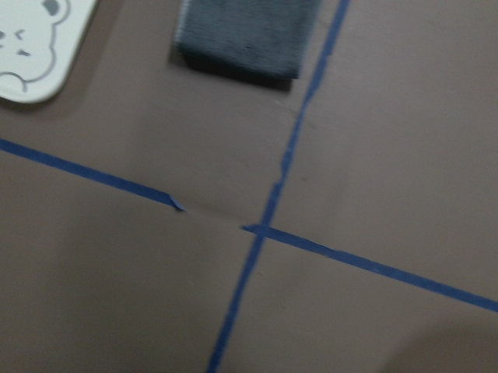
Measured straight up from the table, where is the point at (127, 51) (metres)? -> Its height is 0.000 metres.
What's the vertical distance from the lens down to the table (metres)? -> The camera is at 0.331 metres.
